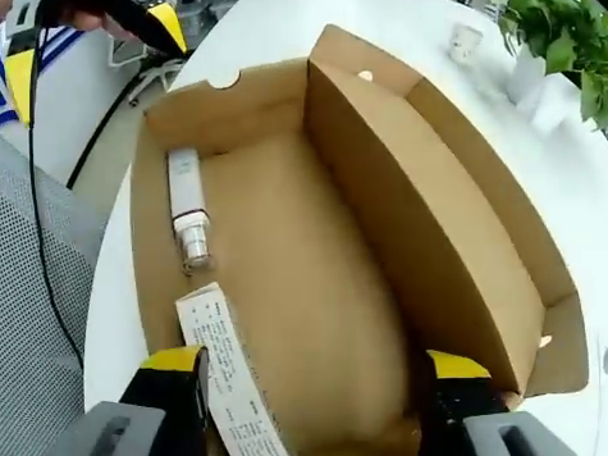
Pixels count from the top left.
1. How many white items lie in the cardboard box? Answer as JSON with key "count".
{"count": 2}
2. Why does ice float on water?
Ice floats because it is less dense than liquid water.
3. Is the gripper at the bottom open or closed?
The gripper is open, with its two fingers far apart.
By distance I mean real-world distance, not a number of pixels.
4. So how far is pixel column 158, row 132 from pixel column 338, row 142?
16.0 cm
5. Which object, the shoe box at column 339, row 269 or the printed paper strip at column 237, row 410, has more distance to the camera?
The shoe box
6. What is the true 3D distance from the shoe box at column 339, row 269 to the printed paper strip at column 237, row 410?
13.2 cm
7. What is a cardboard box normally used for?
It is normally used for storing, packing or carrying things.
